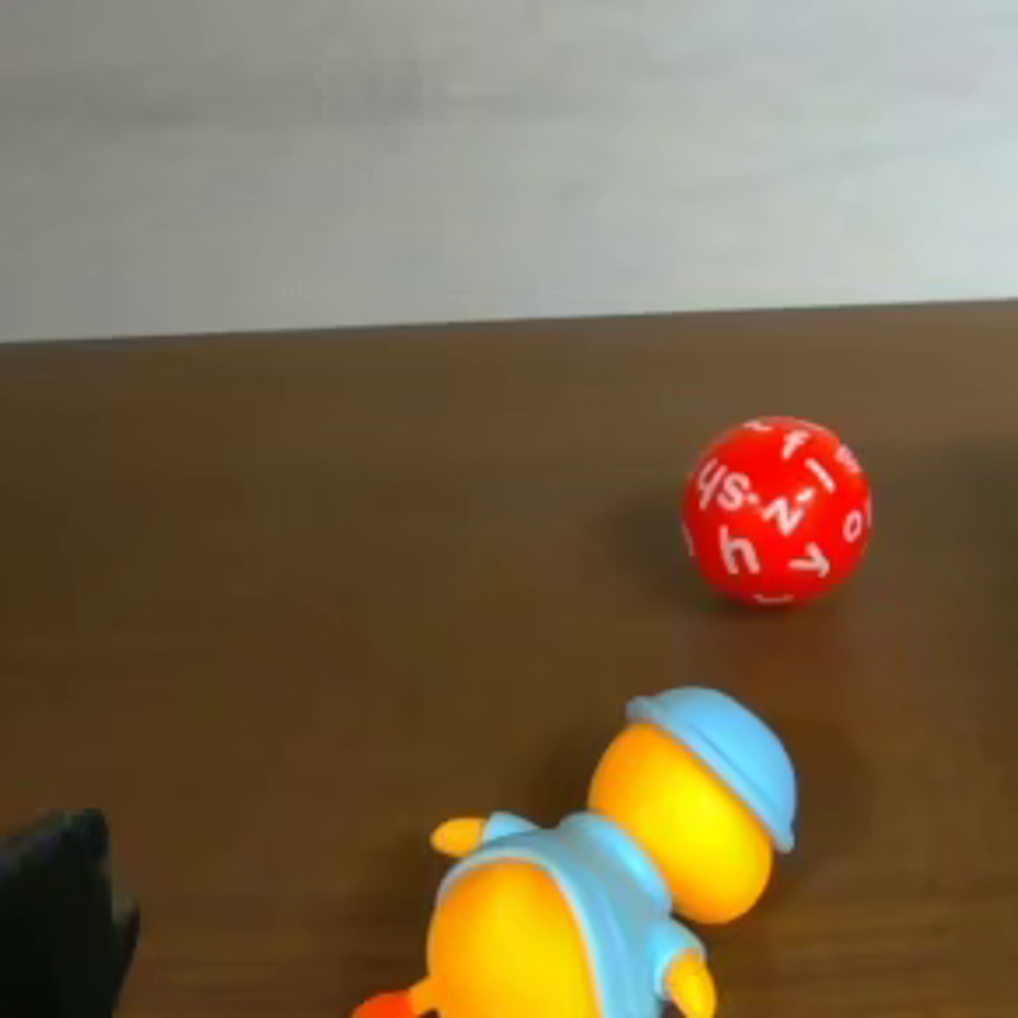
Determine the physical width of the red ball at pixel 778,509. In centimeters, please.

~6.2cm

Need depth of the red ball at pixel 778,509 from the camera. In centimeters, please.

~37.0cm

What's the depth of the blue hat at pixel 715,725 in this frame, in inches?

~11.3in

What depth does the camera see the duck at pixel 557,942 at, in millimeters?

~239mm

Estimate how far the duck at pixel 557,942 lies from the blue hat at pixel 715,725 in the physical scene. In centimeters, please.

~6.9cm

